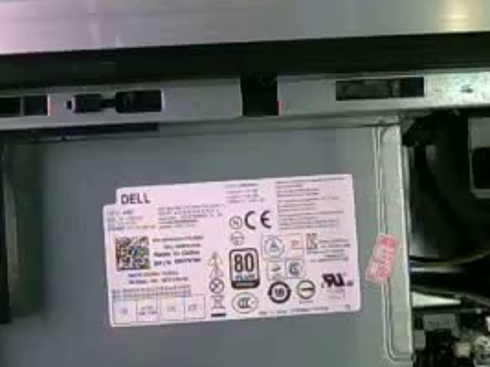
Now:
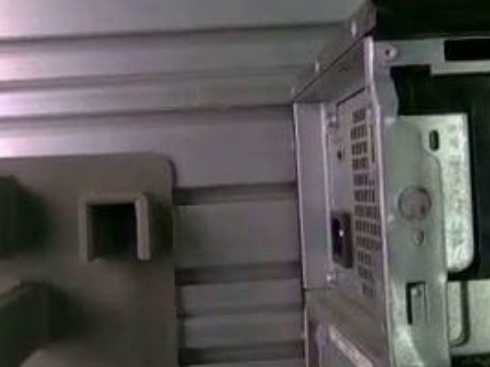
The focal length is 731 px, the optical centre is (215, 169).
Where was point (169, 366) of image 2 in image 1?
out of view
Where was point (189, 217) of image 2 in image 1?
out of view
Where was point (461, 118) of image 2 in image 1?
out of view
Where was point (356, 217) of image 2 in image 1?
hidden
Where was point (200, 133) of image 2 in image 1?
out of view
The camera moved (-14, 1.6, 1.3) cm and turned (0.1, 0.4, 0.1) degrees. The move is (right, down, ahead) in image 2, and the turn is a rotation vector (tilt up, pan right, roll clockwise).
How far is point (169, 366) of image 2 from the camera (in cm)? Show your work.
In image 1: out of view, so can't triangulate
Depth by eye: about 35.5 cm
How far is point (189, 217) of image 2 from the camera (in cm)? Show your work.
In image 1: out of view, so can't triangulate
Depth by eye: about 36.2 cm
